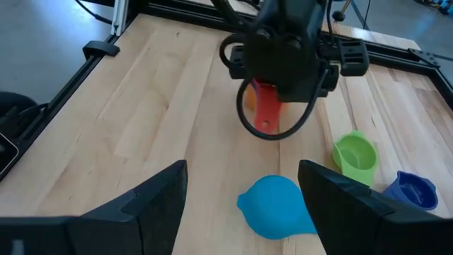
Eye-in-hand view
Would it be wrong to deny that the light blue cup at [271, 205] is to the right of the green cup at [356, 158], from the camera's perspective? no
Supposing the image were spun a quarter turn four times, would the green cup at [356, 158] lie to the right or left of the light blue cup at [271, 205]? right
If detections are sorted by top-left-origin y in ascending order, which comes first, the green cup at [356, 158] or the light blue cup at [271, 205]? the green cup
